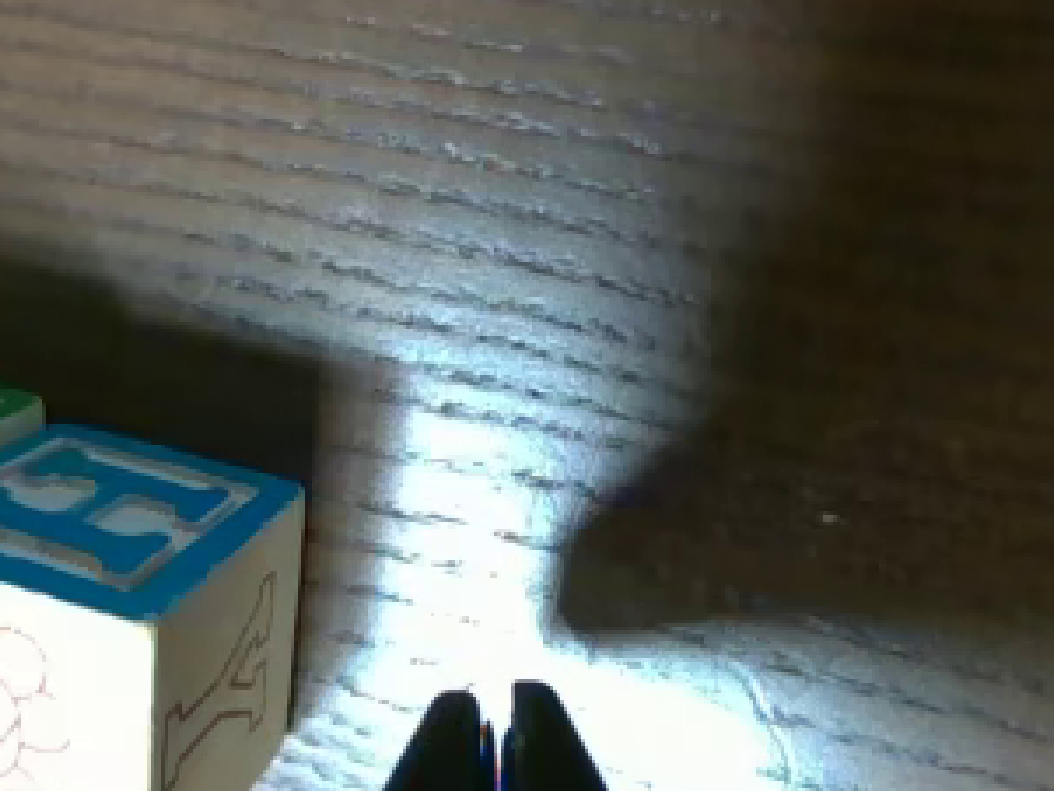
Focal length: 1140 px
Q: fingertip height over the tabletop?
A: 16 millimetres.
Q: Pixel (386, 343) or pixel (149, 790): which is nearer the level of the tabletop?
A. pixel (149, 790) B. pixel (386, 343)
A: B
